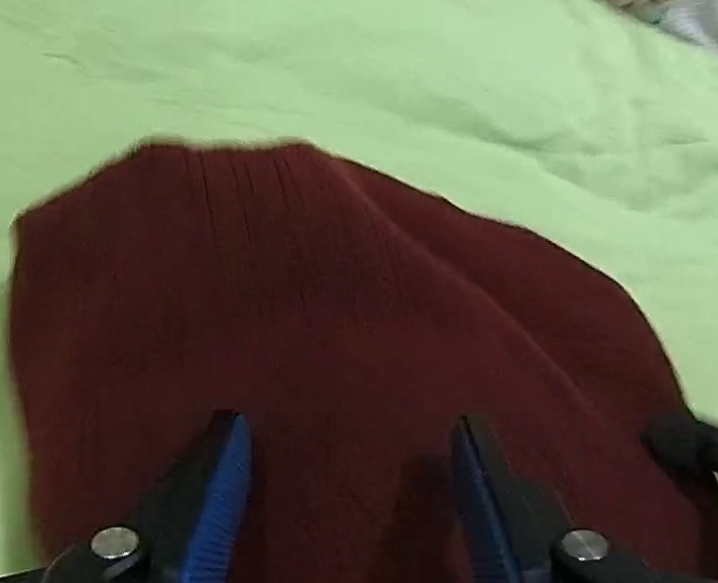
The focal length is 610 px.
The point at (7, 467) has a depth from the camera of 14.7 centimetres.
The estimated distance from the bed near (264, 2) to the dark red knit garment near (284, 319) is 20.3 centimetres.
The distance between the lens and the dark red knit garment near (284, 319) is 13.8 centimetres.
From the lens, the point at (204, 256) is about 13.9 centimetres away.
